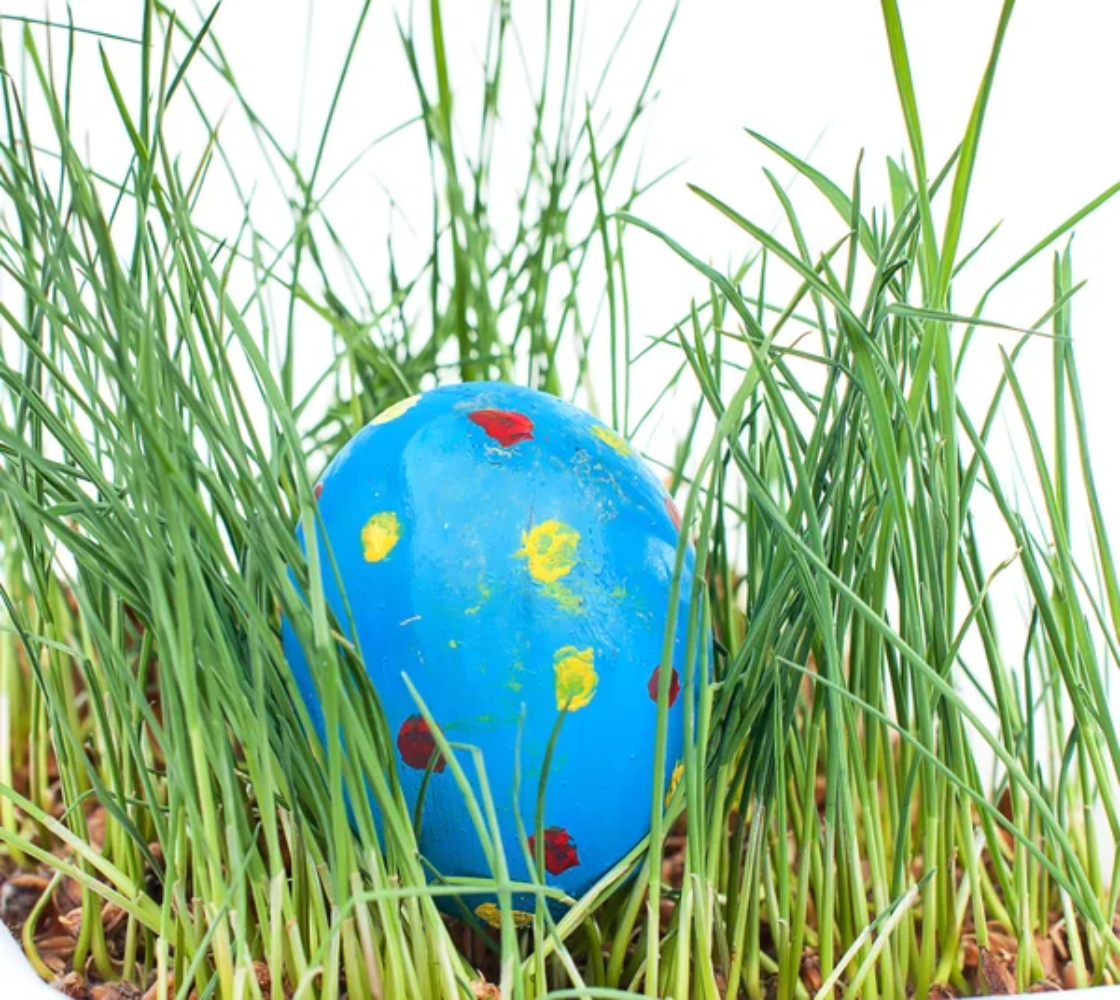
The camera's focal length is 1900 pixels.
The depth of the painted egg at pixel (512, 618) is 19 cm.
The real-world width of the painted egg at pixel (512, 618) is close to 4 cm.
